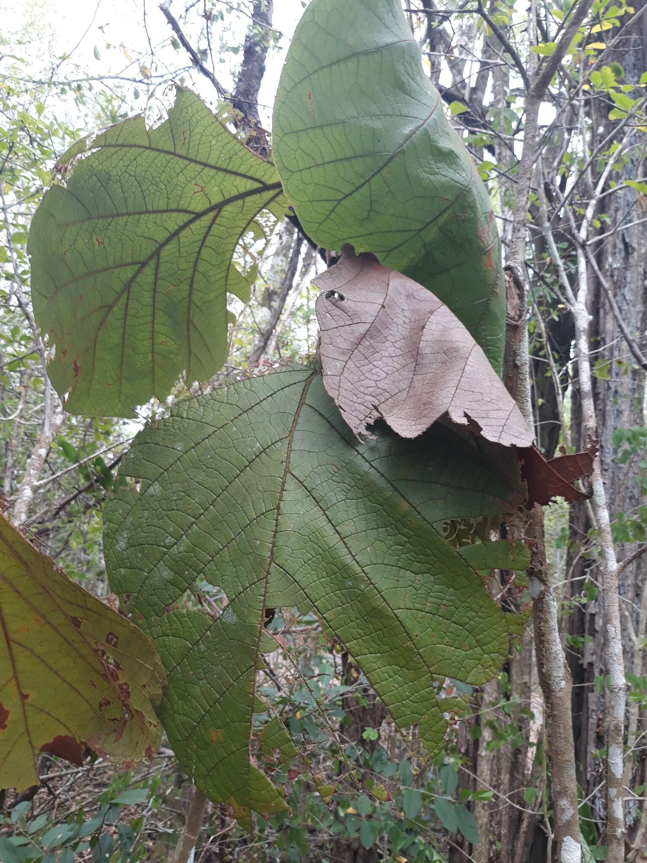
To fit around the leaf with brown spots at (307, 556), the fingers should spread 0.290 meters.
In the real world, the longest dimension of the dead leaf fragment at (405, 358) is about 0.181 meters.
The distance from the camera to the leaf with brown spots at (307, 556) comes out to 0.442 meters.
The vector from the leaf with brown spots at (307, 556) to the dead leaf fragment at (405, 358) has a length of 0.150 meters.
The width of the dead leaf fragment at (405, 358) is 0.104 meters.
